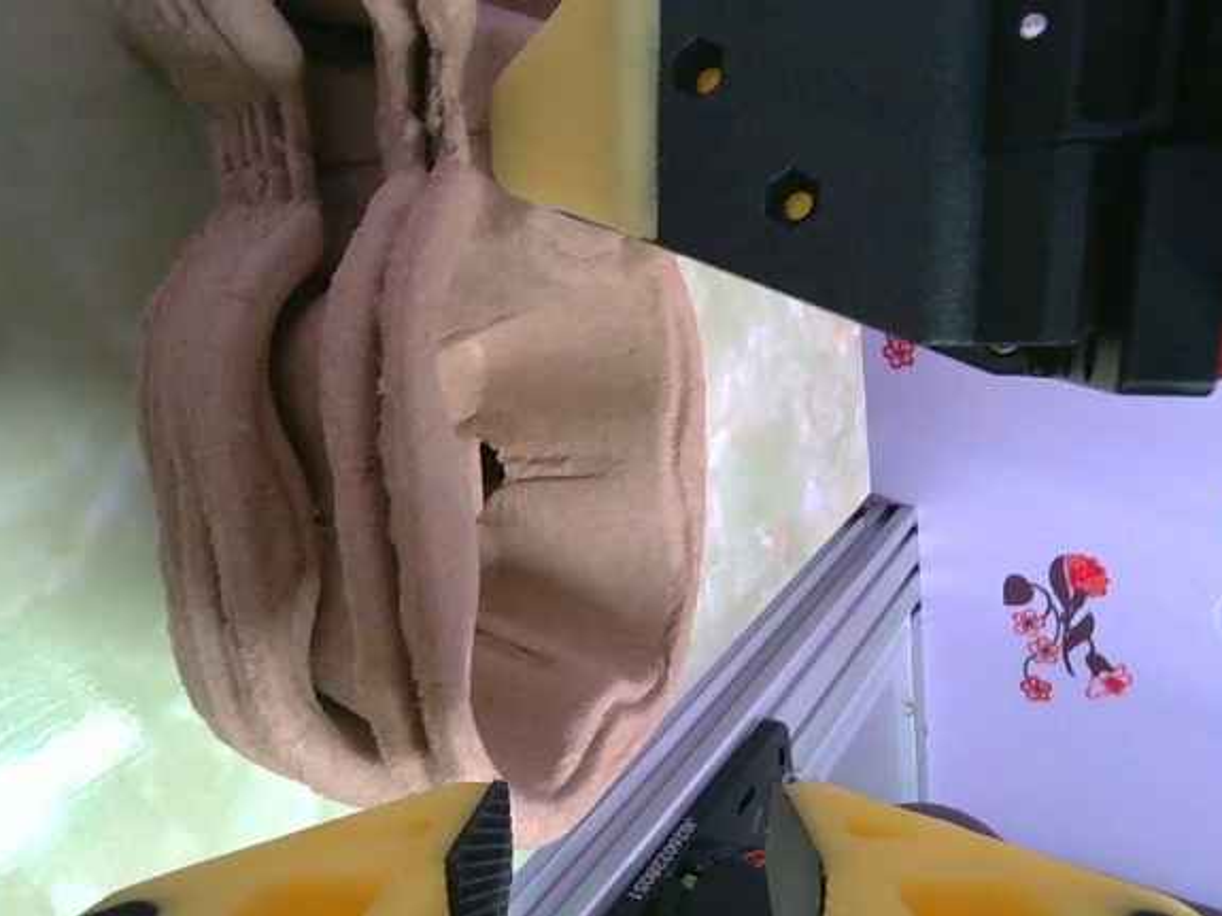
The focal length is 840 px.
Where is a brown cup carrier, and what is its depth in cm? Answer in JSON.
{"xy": [423, 398], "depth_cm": 9.8}
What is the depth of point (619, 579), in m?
0.180
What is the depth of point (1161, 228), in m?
0.079
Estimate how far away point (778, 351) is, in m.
0.373
